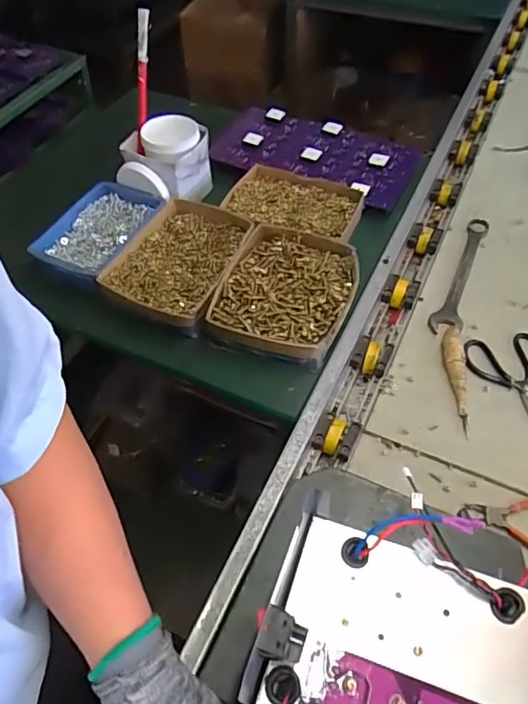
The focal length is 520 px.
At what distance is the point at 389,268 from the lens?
2.796ft

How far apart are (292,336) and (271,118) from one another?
0.60m

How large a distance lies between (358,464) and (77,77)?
1092 mm

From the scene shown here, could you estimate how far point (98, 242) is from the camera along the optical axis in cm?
83.1

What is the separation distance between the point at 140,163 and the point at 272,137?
0.29 m

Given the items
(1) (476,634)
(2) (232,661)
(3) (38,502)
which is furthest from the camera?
(2) (232,661)

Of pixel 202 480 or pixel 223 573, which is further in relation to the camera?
pixel 202 480

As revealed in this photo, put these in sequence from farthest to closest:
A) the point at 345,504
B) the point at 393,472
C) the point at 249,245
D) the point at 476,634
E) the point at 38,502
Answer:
the point at 249,245 > the point at 393,472 > the point at 345,504 > the point at 476,634 > the point at 38,502

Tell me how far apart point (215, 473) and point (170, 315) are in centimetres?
73.5

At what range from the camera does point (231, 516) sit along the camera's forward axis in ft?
4.29

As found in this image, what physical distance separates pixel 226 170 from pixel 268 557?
72.6 cm

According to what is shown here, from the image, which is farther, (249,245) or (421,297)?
(421,297)

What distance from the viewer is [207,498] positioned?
1.33 metres

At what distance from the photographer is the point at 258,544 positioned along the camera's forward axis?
0.57 metres

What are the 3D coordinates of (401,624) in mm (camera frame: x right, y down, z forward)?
(105, 209, 400)

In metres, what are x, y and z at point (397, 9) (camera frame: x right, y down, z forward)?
(0.438, -1.124, 1.715)

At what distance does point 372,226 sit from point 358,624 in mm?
653

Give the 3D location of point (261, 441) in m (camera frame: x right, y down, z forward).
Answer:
(-0.005, 0.214, 1.242)

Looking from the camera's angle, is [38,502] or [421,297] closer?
[38,502]

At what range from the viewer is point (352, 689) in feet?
1.24

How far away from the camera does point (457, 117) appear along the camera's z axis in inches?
47.94

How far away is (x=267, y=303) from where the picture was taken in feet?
2.38

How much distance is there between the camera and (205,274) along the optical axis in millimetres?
783
